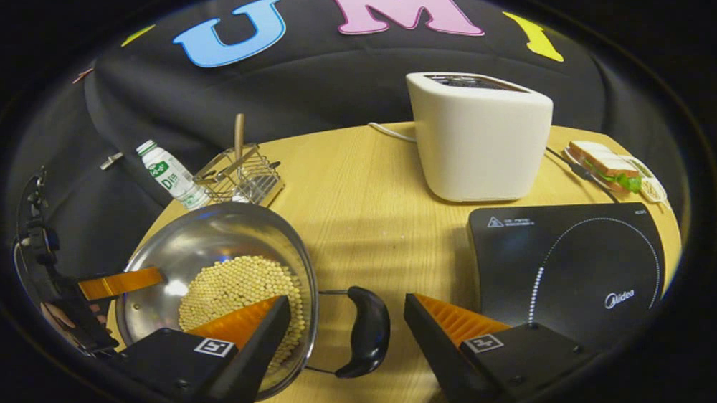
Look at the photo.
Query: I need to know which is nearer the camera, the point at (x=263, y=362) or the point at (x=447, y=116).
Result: The point at (x=263, y=362), by the look of it.
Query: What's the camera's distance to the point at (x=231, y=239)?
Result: Around 7.8 in.
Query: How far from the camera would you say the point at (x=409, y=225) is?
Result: Close to 9.3 in.
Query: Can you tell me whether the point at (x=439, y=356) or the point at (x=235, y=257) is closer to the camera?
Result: I'd say the point at (x=439, y=356).
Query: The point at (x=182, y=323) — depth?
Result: About 5.2 in from the camera.
